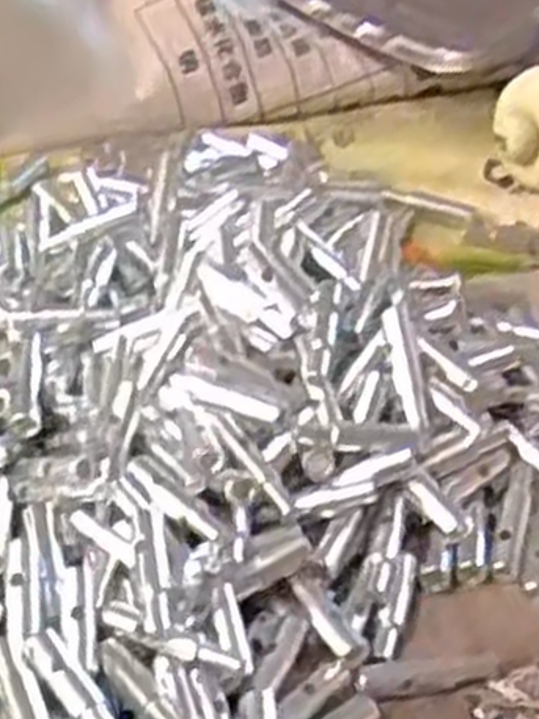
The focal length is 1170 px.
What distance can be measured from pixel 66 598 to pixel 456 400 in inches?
7.21

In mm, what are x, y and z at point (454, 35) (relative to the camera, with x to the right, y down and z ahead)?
(113, -196, 746)

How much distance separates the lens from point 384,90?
0.72 meters

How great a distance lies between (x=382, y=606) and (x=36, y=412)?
0.511 feet

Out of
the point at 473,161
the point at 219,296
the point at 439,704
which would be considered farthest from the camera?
the point at 473,161

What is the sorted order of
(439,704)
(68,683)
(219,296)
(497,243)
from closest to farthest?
(68,683), (439,704), (219,296), (497,243)

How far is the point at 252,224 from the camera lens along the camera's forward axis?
0.54 meters

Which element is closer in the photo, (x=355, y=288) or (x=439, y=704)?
(x=439, y=704)

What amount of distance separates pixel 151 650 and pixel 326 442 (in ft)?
0.36

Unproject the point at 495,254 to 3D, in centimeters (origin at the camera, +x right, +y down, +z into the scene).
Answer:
(11.7, -5.4, 62.1)

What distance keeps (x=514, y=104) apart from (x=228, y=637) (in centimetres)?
37.3

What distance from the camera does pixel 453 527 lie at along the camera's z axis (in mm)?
445

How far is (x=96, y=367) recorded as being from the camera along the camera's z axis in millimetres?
490

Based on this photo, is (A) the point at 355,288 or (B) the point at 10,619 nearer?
(B) the point at 10,619

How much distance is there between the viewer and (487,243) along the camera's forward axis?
24.62 inches

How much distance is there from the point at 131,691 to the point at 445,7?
539mm

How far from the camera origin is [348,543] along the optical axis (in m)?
0.44

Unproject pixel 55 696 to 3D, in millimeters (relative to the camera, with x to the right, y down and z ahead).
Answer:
(-65, 103, 349)

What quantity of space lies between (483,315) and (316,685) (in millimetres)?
230

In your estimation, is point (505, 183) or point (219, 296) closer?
point (219, 296)

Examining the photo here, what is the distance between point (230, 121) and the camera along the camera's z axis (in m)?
0.69

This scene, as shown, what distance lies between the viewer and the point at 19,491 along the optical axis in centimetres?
43.9

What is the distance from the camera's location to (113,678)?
373 mm
